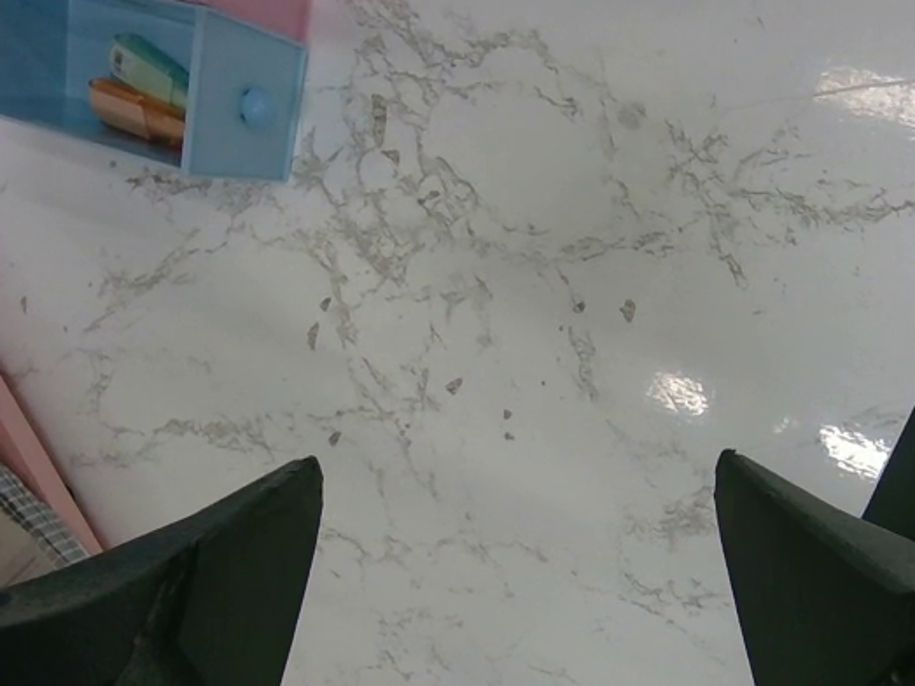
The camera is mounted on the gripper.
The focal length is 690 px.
Prompt: Is the end light blue bin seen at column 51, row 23 still farther away than 200 mm along the line the tool tip is pointing? Format: JSON
Response: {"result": true}

Prompt: What's the left-right separation from the fingertips to the end light blue bin, in millimeters? Format: JSON Use signs: + is right.
Response: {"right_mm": -273}

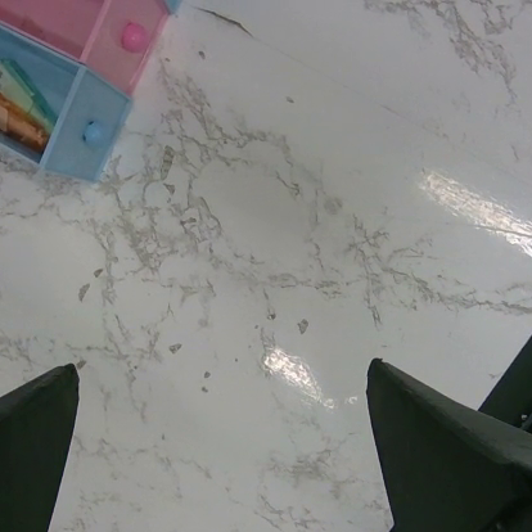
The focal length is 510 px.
Prompt: Is the pink bin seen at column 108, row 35 still farther away than 120 mm along the line the tool tip is pointing? Format: JSON
Response: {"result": true}

Prompt: What's the left-right separation from the fingertips to the pink bin, in millimeters? Format: JSON Positive means right.
Response: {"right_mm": -77}

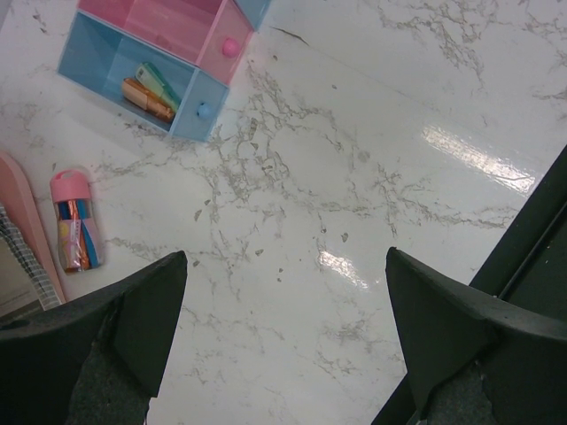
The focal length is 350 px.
Prompt: Is the pink bin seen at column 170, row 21 still farther away than 260 mm along the line the tool tip is pointing? Format: JSON
Response: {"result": true}

Prompt: What's the left-right separation from the fingertips to the pink stubby cylinder seen at column 80, row 243, in millimeters? Format: JSON Use signs: + is right.
Response: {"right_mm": -261}

